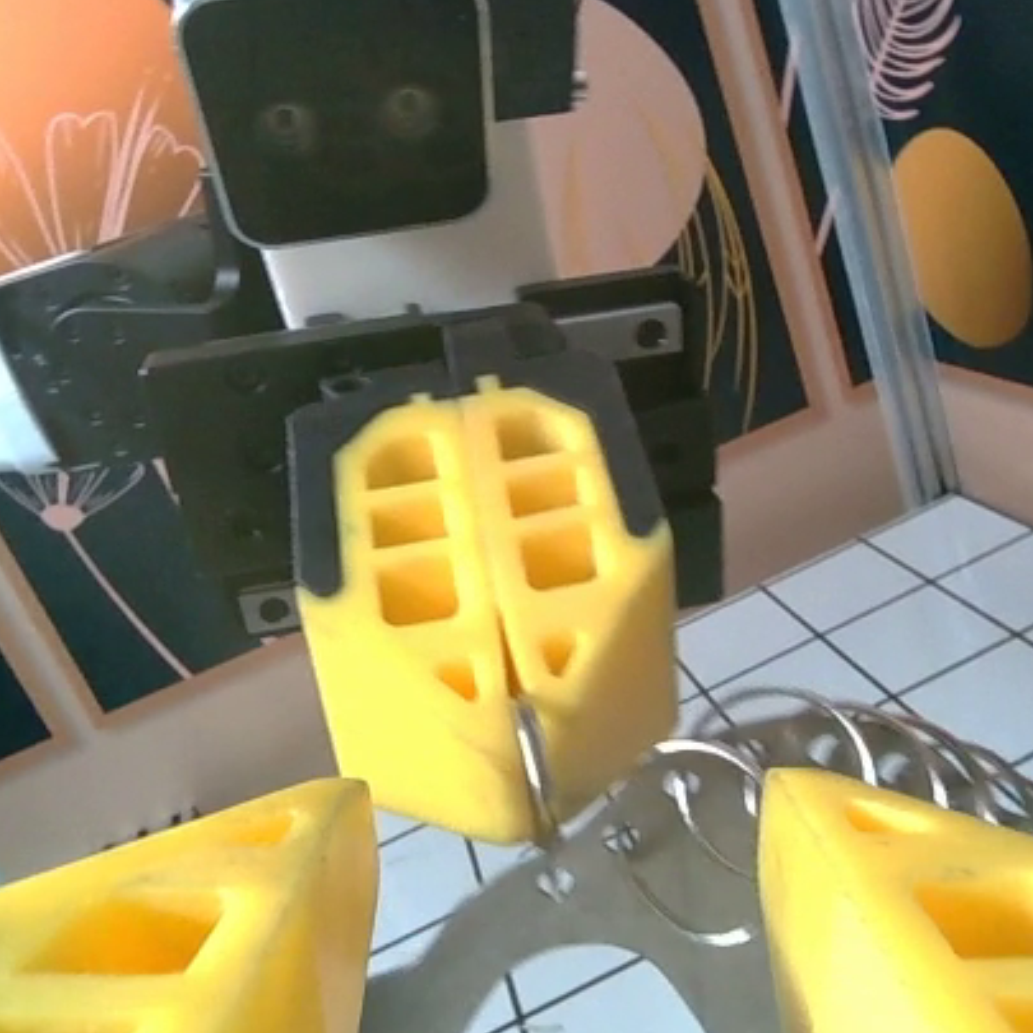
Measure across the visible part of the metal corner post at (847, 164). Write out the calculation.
True span ≈ 5.5 cm
Opposite edges: (822, 171), (888, 154)
Span in the image = √((888 − 822)² + (171 − 154)²) = 68 px
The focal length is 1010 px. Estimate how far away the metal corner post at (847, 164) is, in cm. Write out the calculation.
Depth = focal length × true span ÷ span in the image = 1010 × 5.5 ÷ 68 = 81.7 cm
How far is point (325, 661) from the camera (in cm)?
13.0
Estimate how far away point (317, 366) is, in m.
0.17
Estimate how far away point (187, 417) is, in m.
0.17
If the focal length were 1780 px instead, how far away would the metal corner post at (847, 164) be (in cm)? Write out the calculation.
Depth = focal length × true span ÷ span in the image = 1780 × 5.5 ÷ 68 = 144.0 cm
